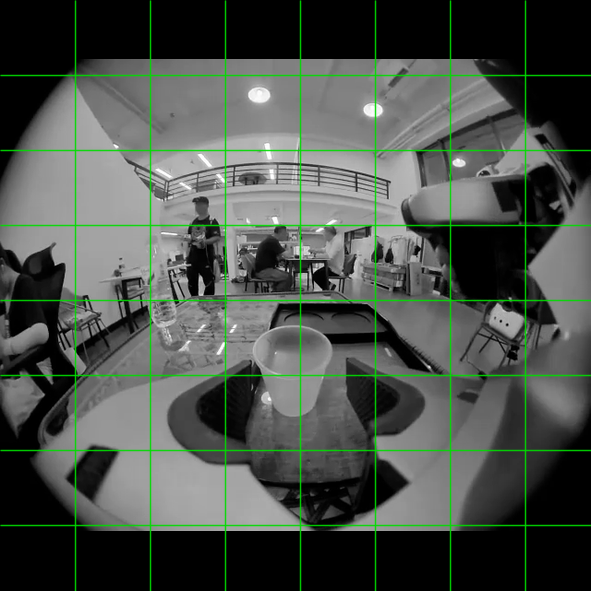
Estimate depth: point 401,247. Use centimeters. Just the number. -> 329
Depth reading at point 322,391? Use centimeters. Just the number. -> 15
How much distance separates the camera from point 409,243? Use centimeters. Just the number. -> 316
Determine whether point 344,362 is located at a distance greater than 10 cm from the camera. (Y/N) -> Y
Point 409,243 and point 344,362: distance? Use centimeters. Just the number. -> 454
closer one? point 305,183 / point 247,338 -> point 247,338
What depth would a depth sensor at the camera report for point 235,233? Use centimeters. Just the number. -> 360
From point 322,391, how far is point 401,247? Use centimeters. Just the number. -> 451
